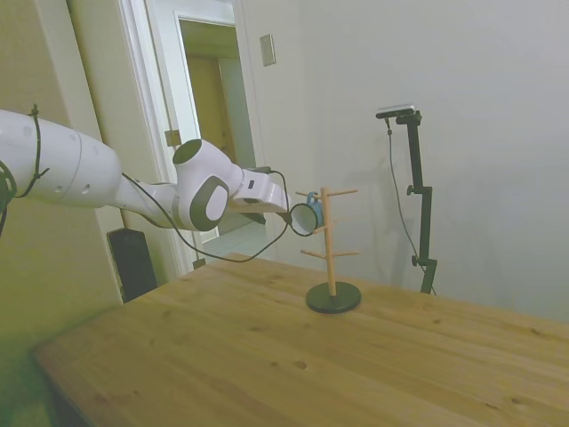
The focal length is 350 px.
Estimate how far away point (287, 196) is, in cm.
80.0
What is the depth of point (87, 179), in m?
0.48
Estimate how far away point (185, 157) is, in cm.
66.0
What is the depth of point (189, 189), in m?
0.66
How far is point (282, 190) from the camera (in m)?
0.79
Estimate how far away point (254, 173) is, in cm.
76.7
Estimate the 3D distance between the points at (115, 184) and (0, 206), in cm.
16.3
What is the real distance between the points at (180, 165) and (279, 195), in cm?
22.5
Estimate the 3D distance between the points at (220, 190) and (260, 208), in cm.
16.4
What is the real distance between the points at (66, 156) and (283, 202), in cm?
43.8
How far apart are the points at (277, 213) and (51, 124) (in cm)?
50.2
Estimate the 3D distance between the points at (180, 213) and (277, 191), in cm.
22.0
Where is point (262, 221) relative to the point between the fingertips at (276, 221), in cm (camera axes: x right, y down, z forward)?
-3.7, 0.0, 1.5
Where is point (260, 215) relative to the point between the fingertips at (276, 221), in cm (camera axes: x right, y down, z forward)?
-4.1, -1.4, 0.9
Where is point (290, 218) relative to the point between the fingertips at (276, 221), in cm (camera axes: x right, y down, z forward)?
3.8, -0.8, -3.2
